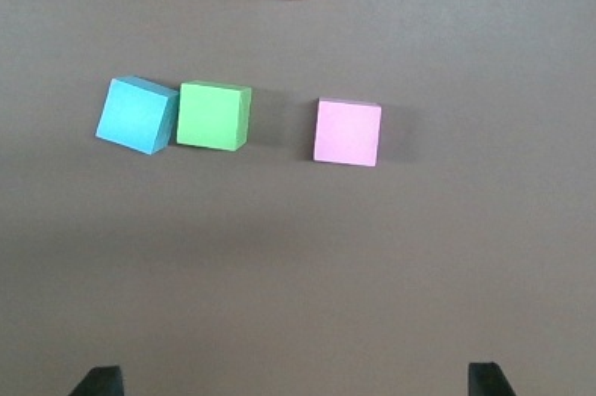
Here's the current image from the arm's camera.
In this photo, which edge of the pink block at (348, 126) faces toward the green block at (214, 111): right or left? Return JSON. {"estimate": "left"}
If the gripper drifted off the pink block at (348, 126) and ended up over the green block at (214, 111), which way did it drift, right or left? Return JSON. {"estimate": "left"}
